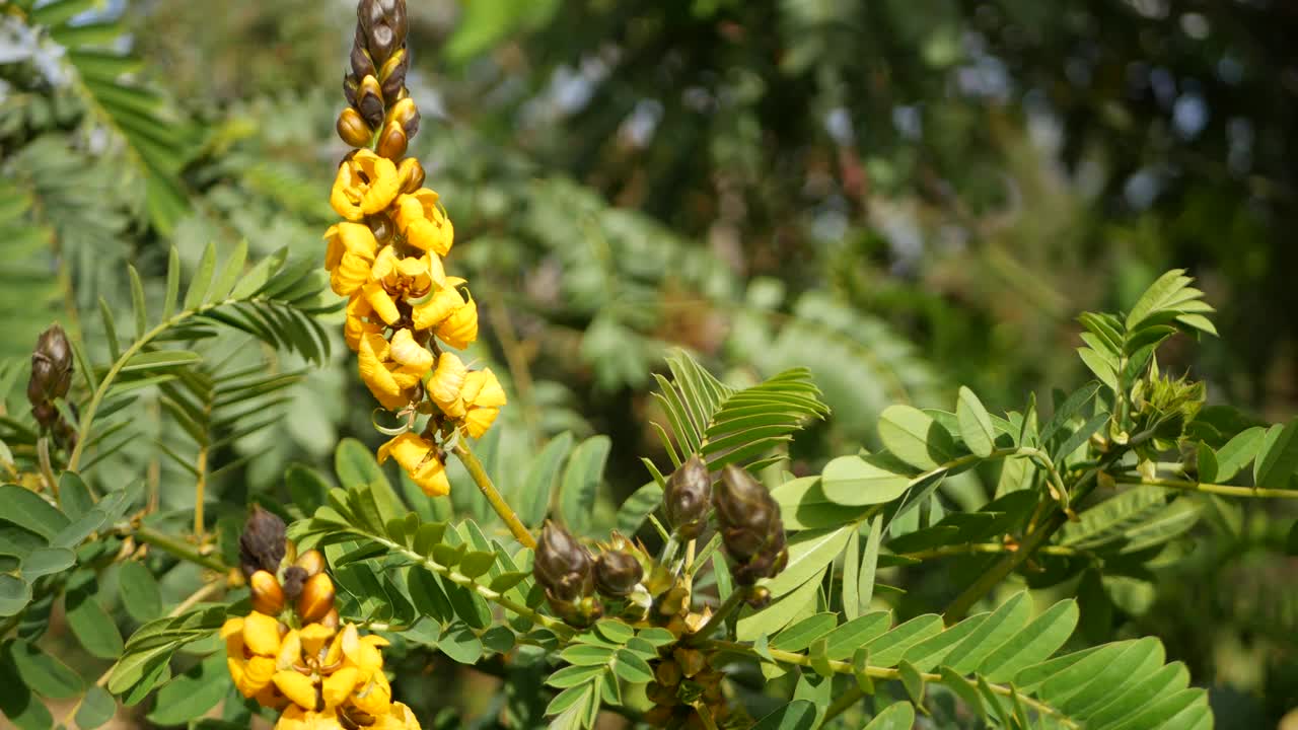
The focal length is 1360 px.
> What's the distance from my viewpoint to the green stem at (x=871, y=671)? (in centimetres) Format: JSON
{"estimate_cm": 51.4}
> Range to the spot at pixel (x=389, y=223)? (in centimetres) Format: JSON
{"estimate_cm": 50.6}
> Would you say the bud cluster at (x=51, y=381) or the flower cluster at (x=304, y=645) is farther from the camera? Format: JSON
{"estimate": "bud cluster"}
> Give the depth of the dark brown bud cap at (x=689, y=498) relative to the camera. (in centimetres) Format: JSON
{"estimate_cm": 50.1}
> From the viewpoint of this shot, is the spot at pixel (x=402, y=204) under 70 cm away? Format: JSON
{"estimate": true}
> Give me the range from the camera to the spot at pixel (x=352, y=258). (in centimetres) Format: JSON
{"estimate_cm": 48.9}
